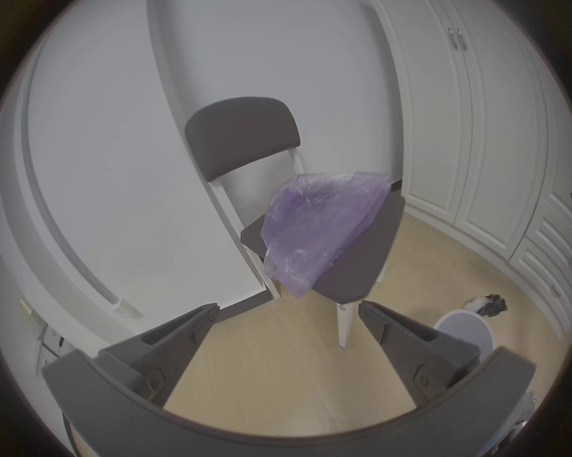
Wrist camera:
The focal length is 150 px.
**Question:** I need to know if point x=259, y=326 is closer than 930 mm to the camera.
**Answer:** yes

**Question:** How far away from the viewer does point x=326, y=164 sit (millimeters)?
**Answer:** Estimated at 828 mm.

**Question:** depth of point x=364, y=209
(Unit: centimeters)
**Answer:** Its depth is about 32.1 cm.

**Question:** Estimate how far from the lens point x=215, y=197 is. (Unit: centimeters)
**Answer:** 43.3 cm from the camera.

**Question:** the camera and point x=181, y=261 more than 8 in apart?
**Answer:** yes

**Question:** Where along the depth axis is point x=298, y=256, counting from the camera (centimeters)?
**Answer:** The camera is 24.6 cm from point x=298, y=256.

